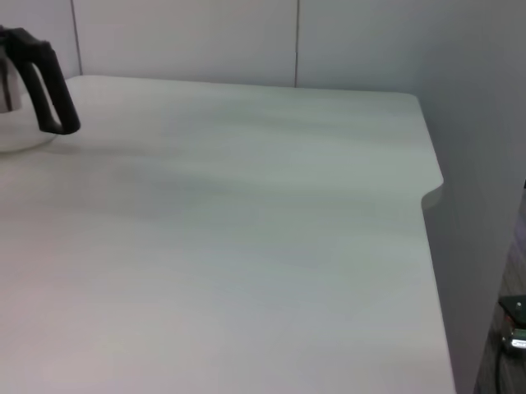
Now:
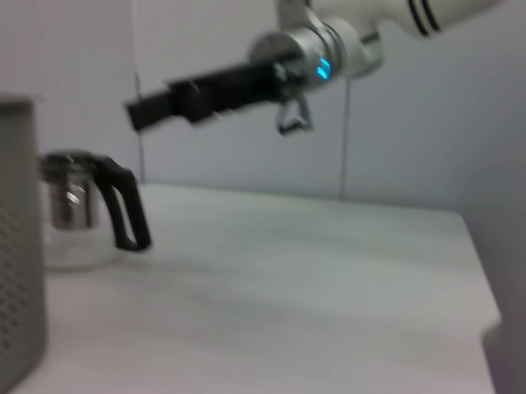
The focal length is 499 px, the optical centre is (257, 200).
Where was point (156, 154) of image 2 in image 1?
[93, 42]
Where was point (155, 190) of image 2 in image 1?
[91, 79]
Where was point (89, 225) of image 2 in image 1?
[9, 107]
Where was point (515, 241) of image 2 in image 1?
[468, 123]
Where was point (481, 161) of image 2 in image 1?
[437, 39]
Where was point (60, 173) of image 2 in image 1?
out of view
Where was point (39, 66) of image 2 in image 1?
out of view
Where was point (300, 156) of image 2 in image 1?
[250, 40]
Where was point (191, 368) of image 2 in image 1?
[118, 240]
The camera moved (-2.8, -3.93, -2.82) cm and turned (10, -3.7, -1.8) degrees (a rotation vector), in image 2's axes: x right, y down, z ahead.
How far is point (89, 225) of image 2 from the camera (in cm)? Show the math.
In image 1: (9, 107)
Lens distortion: small
Without the rotation = (9, 107) rotated by (-10, 3.7, 1.8) degrees = (54, 190)
Shift in x = 54 − 89 = -35 px
Pixels from centre = 54 − 257 = -203 px
Depth = (focal length × move right − pixels from centre × move ahead) ÷ shift = (499 × (-2.8) − (-203) × (-2.82)) ÷ (-35) = (-1397.2 − 572.46) ÷ (-35) = -1969.66 ÷ (-35) = 56.3 cm
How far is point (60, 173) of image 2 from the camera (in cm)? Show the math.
In image 1: out of view, so can't triangulate
Estimated depth ≈ 53.4 cm
